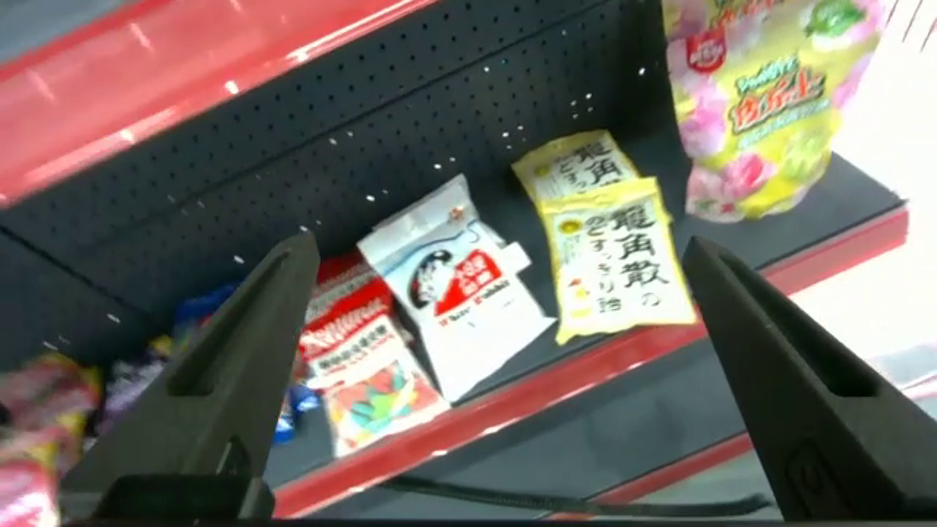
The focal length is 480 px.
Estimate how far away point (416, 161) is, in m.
0.596
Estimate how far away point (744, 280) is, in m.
0.109
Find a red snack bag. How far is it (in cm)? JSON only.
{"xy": [382, 397], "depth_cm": 49.6}
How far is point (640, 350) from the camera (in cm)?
47.8
